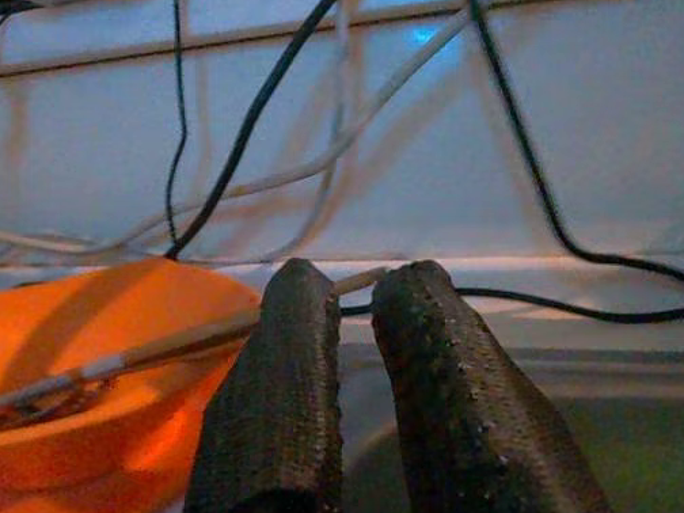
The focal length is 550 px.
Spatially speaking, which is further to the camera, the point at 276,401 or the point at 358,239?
the point at 358,239

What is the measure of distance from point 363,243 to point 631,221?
174 millimetres

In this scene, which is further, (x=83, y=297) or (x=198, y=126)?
(x=198, y=126)

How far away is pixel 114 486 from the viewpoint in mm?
212

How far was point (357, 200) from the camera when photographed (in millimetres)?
383

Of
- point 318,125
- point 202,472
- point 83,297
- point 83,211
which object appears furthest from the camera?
point 83,211

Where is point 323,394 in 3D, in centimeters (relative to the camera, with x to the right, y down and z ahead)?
(-0.2, 1.7, 6.5)

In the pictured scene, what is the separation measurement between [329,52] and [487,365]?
12.29 inches

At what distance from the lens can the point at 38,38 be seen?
1.222 feet

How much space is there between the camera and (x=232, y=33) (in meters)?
0.345

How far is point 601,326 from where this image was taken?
1.094 feet

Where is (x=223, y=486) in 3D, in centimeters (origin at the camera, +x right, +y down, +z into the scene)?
(-1.3, 2.4, 5.7)

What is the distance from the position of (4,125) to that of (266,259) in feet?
0.787

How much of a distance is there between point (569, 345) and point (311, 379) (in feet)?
0.945

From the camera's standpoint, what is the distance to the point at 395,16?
1.086 feet

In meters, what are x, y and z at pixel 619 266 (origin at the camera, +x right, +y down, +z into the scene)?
(0.172, 0.006, 0.344)

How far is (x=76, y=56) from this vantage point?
0.374m

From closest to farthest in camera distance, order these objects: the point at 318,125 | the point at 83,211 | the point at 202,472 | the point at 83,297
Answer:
the point at 202,472
the point at 83,297
the point at 318,125
the point at 83,211

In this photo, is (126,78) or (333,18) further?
(126,78)

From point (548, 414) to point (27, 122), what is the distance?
18.16 inches

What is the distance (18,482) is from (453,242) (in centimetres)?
28.4

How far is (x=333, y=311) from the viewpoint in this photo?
0.293ft

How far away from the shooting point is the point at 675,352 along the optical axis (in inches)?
11.91
